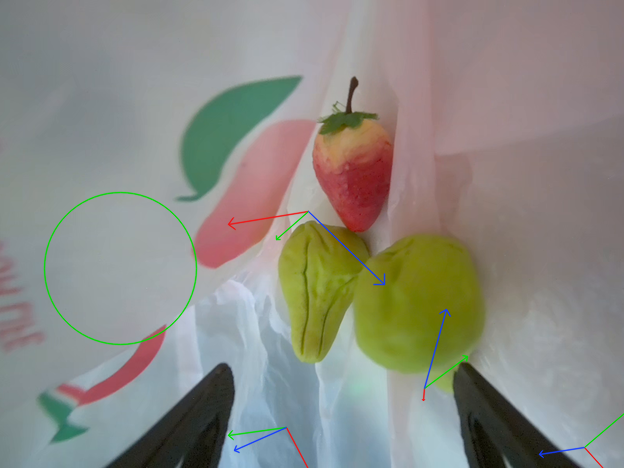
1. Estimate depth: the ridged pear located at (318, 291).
It's about 17.6 centimetres away.
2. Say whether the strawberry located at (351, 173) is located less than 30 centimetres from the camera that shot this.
Yes
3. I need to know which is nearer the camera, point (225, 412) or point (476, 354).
Point (225, 412), by the look of it.
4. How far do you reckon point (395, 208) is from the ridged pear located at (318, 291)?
7.2 centimetres or so.
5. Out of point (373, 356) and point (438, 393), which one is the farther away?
point (438, 393)
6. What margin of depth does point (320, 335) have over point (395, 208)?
About 2.6 centimetres.
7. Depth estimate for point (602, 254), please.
I'd say 8.5 centimetres.
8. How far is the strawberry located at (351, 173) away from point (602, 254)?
It's about 11.0 centimetres.
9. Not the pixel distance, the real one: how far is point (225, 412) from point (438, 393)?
Around 12.2 centimetres, point to point.
